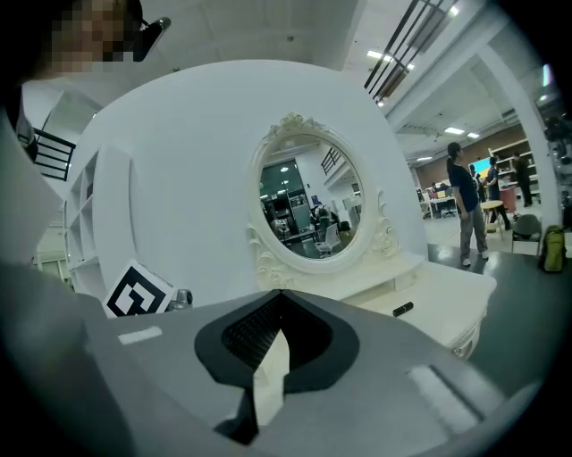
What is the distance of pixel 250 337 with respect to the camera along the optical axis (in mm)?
67

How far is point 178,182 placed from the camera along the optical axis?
55.2 cm

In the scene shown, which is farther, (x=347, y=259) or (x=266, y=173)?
(x=266, y=173)

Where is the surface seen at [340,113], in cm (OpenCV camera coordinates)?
(29.0, -57.1, 55.2)

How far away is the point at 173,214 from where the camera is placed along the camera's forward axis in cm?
55.3

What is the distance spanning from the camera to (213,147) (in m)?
0.548

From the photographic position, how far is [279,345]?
0.365 m

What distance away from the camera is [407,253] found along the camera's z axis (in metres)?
0.498

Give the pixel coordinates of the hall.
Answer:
(467,201)

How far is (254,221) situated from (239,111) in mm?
574

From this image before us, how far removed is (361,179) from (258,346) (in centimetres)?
65.7

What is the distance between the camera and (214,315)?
0.063 m

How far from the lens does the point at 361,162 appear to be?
518 mm

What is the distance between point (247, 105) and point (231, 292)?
0.918m

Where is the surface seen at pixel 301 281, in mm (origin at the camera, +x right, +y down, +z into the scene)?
(70, 235, 526)

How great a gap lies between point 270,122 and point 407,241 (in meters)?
0.887
